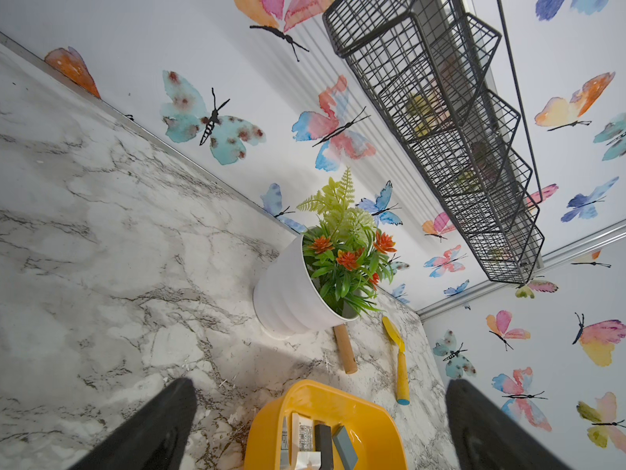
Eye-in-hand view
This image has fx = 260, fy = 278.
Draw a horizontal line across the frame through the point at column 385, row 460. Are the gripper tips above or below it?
above
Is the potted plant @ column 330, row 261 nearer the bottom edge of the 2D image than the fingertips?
no
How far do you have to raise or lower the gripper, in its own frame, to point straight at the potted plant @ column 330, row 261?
0.083 metres down
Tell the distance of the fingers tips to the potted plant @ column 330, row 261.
0.236 metres
